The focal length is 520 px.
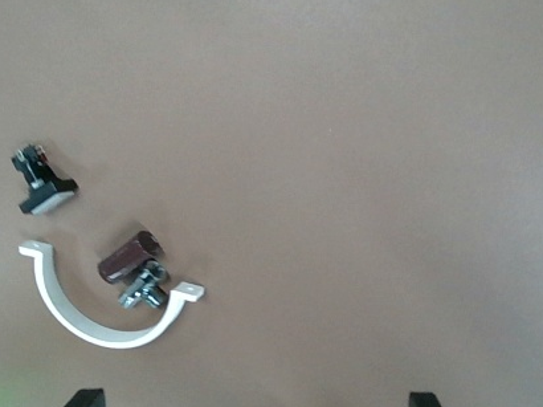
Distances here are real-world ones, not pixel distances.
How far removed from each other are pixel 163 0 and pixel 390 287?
1.109ft

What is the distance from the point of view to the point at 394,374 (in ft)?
1.691

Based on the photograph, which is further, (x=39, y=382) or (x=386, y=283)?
(x=39, y=382)

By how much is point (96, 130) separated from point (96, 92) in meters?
0.037

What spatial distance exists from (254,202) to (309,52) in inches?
5.79

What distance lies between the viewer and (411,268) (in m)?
0.484

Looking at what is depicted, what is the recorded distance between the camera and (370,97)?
0.453 m

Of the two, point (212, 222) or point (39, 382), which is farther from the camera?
point (39, 382)

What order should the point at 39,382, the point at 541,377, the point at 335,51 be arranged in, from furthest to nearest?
the point at 39,382
the point at 541,377
the point at 335,51

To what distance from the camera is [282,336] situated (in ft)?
1.739

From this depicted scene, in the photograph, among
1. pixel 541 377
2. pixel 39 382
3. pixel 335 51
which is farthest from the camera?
pixel 39 382

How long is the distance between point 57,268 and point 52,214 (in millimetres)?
62

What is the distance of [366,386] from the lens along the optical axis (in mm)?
525

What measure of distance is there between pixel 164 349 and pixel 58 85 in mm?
295

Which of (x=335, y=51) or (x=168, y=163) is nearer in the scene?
(x=335, y=51)

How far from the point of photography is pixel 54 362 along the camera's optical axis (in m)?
0.600

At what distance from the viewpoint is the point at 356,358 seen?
1.704 feet

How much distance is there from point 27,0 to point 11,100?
9.7cm

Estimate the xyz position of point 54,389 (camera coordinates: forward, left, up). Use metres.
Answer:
(0.610, 0.259, -0.222)

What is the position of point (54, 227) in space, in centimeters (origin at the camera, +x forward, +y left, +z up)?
(55.3, 23.0, -2.6)

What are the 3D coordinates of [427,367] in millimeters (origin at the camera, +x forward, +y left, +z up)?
(506, -158, -166)

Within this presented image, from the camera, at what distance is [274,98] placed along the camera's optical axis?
47.1 centimetres

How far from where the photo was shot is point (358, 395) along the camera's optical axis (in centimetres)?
53.0
